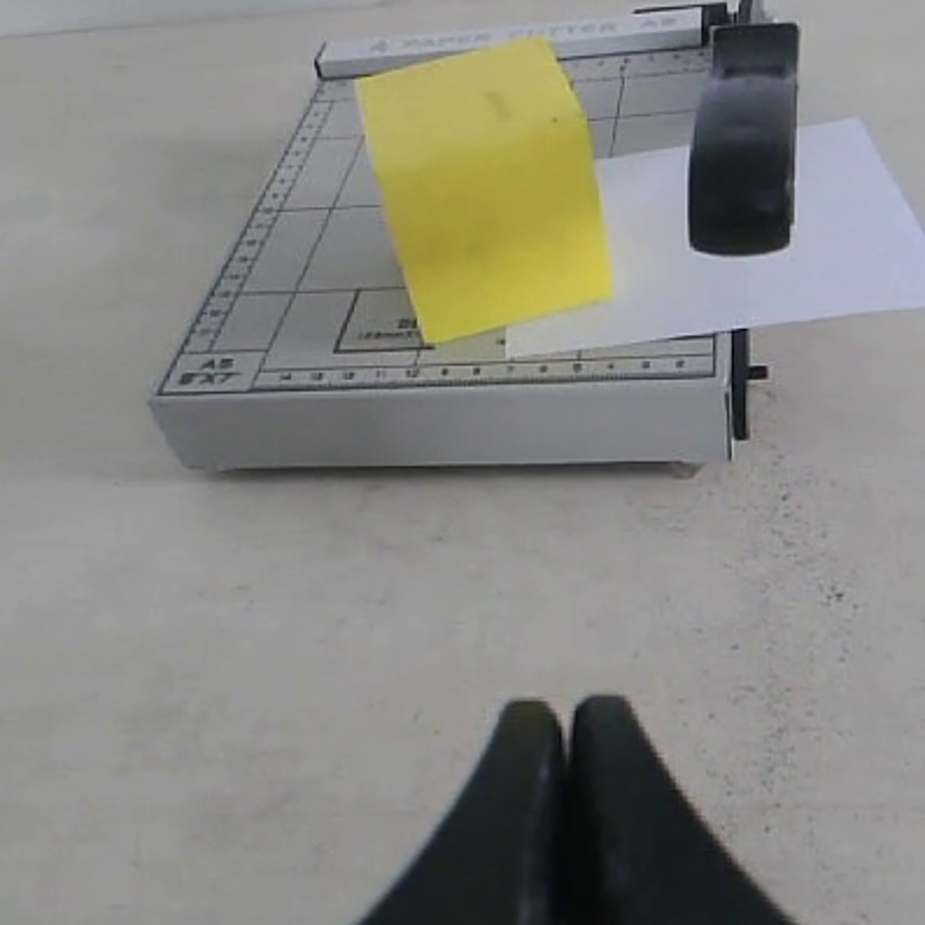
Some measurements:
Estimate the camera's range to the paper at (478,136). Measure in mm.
314 millimeters.

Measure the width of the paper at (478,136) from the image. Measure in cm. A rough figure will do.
6 centimeters.

